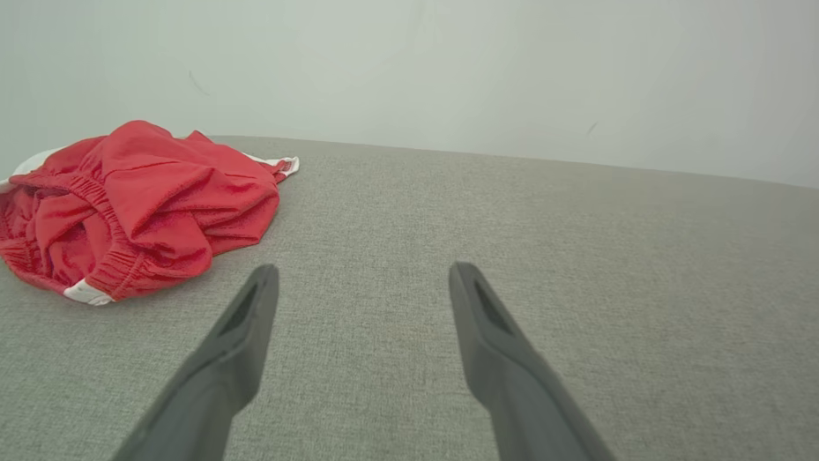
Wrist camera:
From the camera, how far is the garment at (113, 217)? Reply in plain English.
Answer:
Along the camera's viewing axis, the garment at (113, 217) is 265 millimetres out.
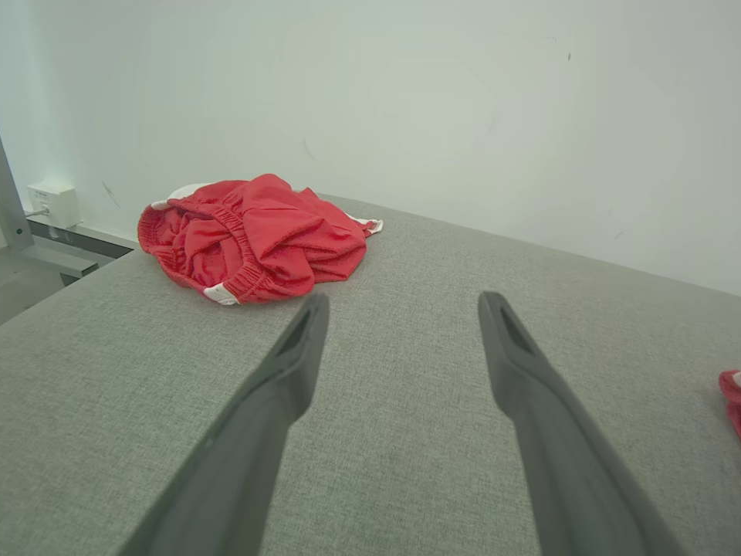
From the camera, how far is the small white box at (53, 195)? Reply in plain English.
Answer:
Along the camera's viewing axis, the small white box at (53, 195) is 754 millimetres out.
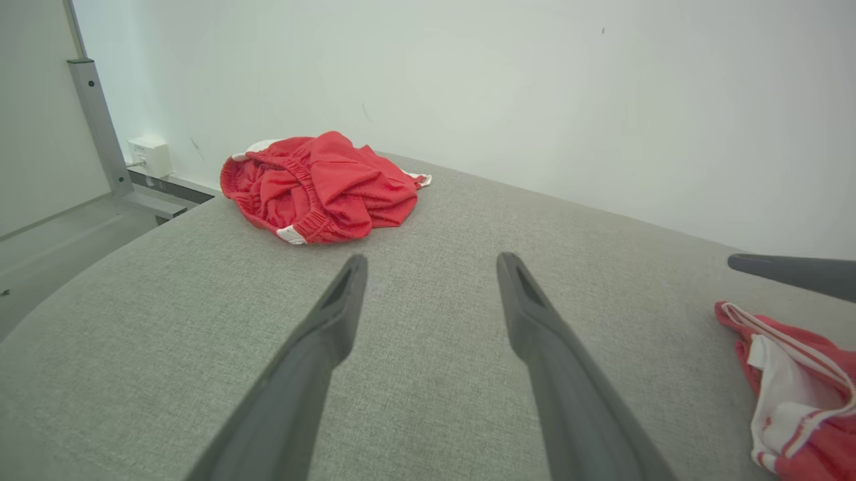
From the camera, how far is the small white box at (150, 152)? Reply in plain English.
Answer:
Along the camera's viewing axis, the small white box at (150, 152) is 773 millimetres out.
